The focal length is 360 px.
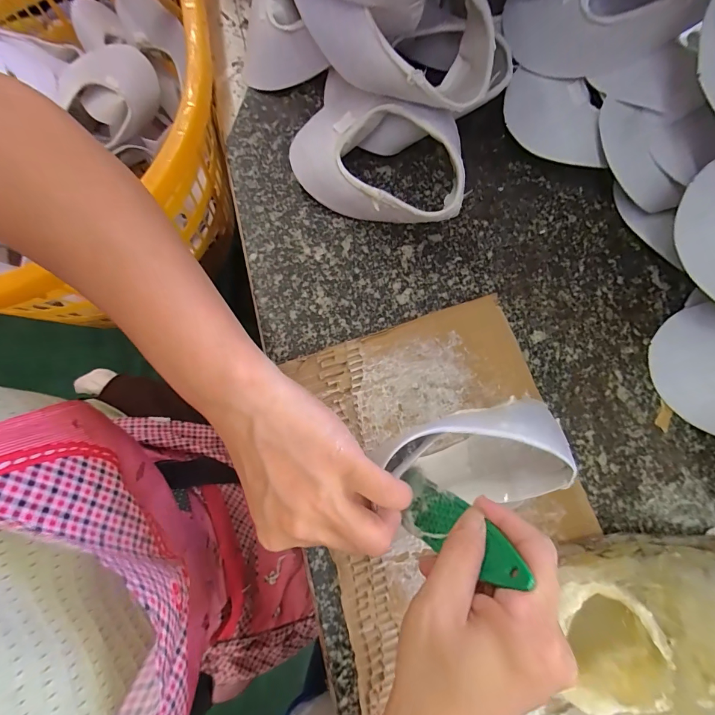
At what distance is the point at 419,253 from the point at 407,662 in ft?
0.942

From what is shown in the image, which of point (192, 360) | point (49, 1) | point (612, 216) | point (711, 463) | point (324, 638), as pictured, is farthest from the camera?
point (49, 1)

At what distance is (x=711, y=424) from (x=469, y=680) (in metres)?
0.301

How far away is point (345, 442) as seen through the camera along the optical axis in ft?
0.570

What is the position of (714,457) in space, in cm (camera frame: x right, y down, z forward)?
(29.6, 8.3, 29.8)

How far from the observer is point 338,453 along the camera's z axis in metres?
0.170

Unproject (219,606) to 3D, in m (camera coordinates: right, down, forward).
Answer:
(-0.125, 0.226, 0.326)

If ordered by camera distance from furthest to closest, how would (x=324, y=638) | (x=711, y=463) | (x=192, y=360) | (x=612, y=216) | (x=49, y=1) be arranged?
(x=49, y=1) > (x=612, y=216) > (x=711, y=463) > (x=324, y=638) > (x=192, y=360)

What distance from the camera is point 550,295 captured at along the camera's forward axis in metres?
0.325

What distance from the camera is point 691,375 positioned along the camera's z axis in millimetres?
297

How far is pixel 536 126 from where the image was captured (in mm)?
340

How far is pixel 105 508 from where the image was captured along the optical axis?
0.690 feet

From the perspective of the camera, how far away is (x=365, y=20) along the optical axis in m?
0.242

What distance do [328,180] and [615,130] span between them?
0.836 ft

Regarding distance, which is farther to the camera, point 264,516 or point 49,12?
point 49,12

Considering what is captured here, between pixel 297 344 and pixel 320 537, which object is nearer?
pixel 320 537

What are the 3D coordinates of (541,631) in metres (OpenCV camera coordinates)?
(0.069, 0.103, 0.136)

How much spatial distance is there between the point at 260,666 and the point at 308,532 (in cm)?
30.6

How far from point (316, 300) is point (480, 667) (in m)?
0.260

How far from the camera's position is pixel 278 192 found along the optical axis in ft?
1.101

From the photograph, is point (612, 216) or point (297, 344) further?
point (612, 216)

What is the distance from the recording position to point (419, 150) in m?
0.349

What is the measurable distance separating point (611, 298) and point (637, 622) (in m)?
0.247
